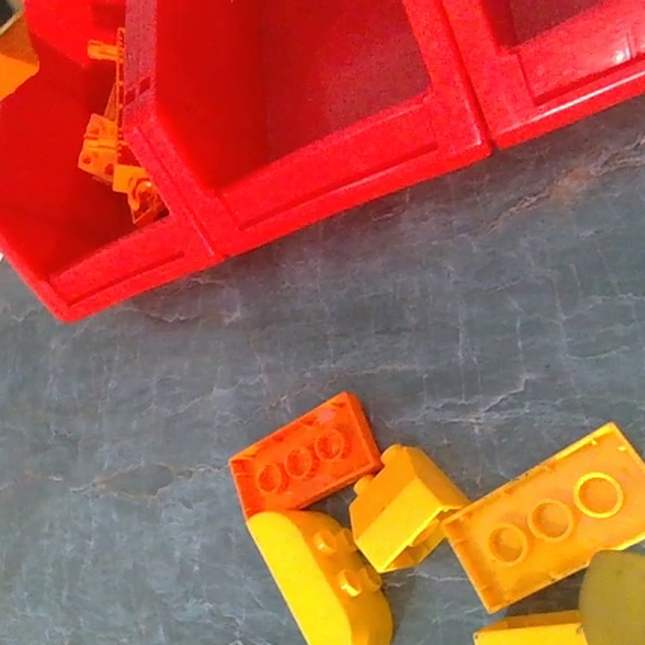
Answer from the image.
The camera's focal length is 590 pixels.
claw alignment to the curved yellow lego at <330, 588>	right 2 centimetres, down 8 centimetres
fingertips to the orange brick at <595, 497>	13 centimetres
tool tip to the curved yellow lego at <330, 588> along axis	8 centimetres
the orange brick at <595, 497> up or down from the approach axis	down
